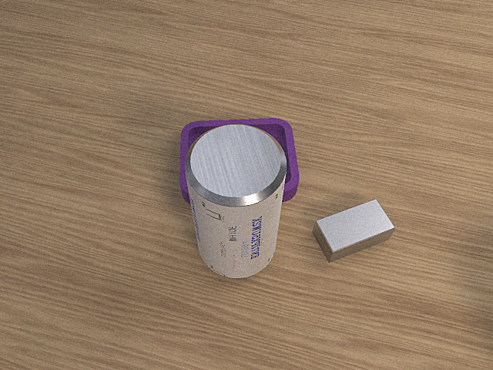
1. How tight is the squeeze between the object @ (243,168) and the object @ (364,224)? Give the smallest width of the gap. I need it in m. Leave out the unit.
0.033
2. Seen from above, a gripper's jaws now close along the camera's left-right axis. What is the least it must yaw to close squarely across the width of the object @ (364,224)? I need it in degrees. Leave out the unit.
67
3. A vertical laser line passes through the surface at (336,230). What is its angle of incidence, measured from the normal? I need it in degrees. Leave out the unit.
0
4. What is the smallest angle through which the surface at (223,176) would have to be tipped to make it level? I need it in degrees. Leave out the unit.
0
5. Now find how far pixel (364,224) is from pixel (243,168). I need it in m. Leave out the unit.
0.143
